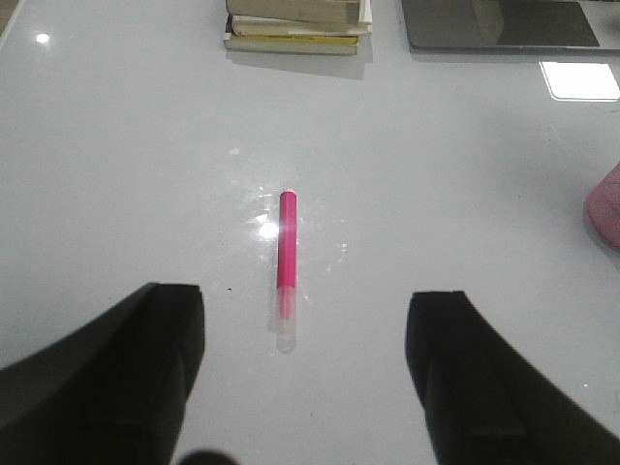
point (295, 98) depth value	513 mm
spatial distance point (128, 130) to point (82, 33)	169 mm
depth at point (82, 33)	560 mm
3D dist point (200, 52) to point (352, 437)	430 mm
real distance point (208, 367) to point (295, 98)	291 mm
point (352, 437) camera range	338 mm
